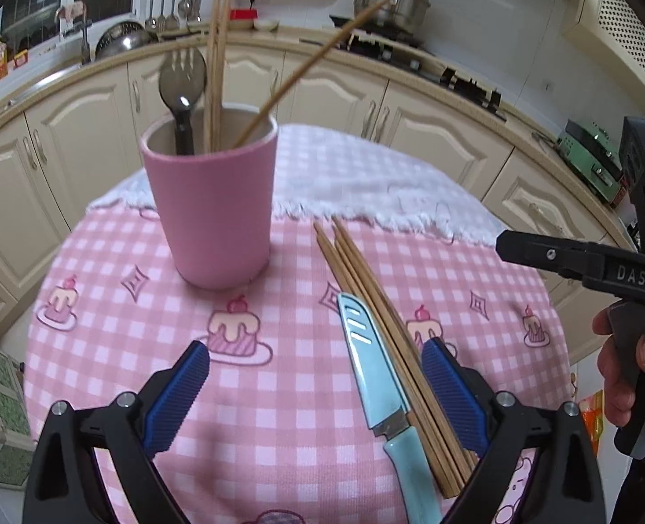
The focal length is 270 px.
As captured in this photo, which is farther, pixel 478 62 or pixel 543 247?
pixel 478 62

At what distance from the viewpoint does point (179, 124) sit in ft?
0.46

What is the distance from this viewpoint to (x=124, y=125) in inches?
29.71

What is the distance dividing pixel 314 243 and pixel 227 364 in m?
0.13

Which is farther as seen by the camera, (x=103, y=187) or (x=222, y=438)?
(x=103, y=187)

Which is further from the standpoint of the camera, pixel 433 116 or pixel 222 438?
pixel 433 116

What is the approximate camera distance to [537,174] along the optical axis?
54.8cm

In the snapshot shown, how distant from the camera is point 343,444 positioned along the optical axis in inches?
5.46

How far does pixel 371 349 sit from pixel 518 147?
2.361ft

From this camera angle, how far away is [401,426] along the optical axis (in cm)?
14.6

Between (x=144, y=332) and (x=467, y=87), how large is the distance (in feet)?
3.52

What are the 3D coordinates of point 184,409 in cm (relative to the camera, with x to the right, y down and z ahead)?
(-5.1, 5.4, 7.9)

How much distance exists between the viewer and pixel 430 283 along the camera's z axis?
0.23 meters

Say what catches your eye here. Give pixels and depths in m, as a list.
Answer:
- light blue knife (377,395): 0.156 m
- pink checked tablecloth (268,434): 0.135 m
- pink cup (212,205): 0.131 m
- dark spork (182,86): 0.129 m

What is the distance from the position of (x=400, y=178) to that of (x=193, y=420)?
0.34 m

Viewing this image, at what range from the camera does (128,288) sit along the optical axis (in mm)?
171

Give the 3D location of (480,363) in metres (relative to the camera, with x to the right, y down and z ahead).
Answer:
(0.135, 0.085, 0.190)

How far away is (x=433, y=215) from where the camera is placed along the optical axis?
28.7cm
